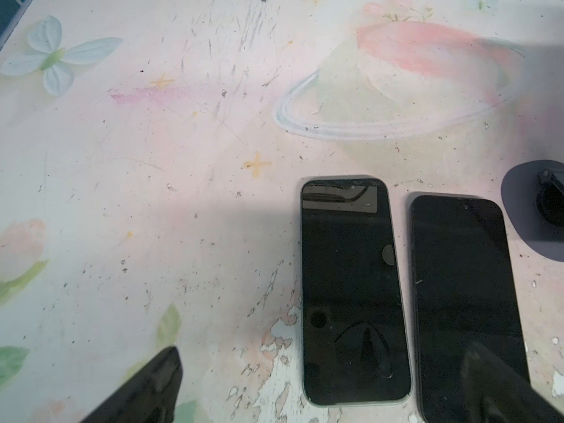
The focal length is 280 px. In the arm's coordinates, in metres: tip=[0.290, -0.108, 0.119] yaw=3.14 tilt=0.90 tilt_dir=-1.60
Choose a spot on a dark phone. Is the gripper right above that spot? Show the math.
Dark phone: pixel (354, 335)
Where the gripper would land: (311, 346)
Gap right in the picture ≈ 0.030 m
Gap up in the picture ≈ 0.006 m
Picture right, in the arm's axes = (cos(yaw), sin(yaw)) = (cos(3.14), sin(3.14)) = (-1.000, 0.002)
Picture up, in the arm's axes = (-sin(yaw), cos(yaw)) = (-0.002, -1.000)
Move = gap right * picture right + gap up * picture up = 0.030 * (-1.000, 0.002) + 0.006 * (-0.002, -1.000) = (-0.030, -0.006) m
New position = tip + move = (0.290, -0.108) + (-0.030, -0.006) = (0.260, -0.114) m
Length of the move = sqrt((-0.030)^2 + (-0.006)^2) = 0.031 m
Lined up (within 0.02 m)? 0.031 >= 0.02, so no
